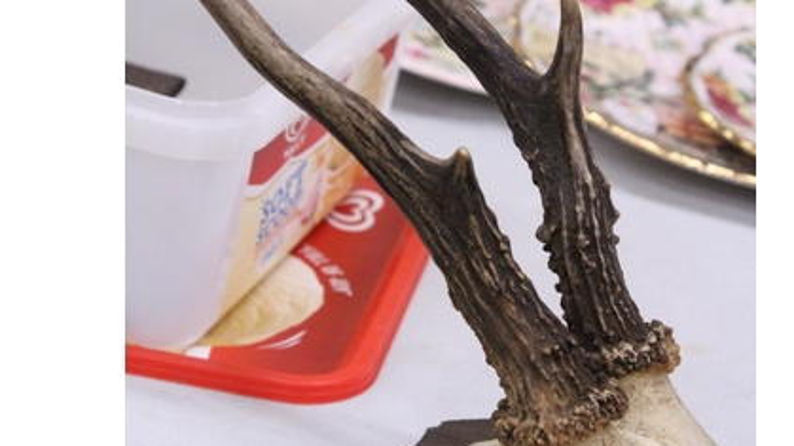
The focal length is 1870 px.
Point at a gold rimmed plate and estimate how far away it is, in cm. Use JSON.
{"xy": [649, 55], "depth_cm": 90.4}
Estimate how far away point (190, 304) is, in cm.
66.9
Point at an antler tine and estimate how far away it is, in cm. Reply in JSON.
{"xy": [438, 219], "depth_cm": 54.2}
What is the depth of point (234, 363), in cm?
67.3
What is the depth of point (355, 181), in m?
0.791
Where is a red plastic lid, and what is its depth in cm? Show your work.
Pixel: (338, 329)
Edges: (201, 386), (417, 238)
Size in pixels = sqrt((417 - 201)**2 + (386 - 238)**2) = 262 px
Actual size ~ 9.9 cm
Depth = focal length * actual size / size in pixels = 1870 * 9.9 / 262 = 70.7 cm
